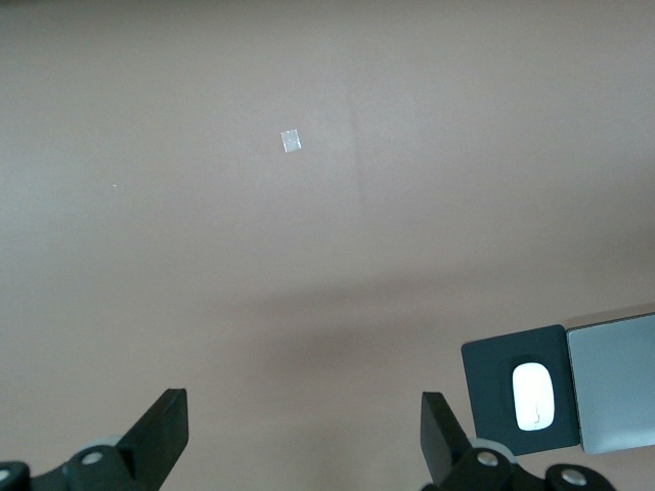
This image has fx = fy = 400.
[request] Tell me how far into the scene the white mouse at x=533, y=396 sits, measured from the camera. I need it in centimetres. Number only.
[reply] 61.9
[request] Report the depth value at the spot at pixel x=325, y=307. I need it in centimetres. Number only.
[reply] 62.2
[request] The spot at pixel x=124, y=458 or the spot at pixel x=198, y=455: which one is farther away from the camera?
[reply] spot at pixel x=198, y=455
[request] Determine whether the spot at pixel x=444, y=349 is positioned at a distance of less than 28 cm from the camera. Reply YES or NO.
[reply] NO
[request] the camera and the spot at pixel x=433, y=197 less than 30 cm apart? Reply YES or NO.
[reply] NO
